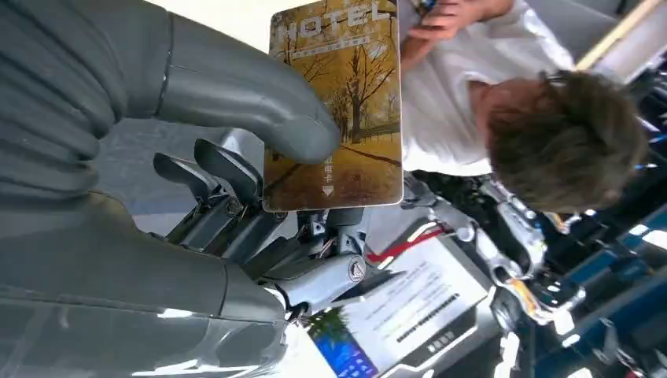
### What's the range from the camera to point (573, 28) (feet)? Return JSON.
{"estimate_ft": 6.8}

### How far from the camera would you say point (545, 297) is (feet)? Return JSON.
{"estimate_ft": 6.0}

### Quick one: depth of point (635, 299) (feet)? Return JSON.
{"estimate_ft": 9.1}

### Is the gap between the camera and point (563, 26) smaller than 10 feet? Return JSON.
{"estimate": true}

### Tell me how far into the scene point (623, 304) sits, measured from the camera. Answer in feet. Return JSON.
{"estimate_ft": 9.2}

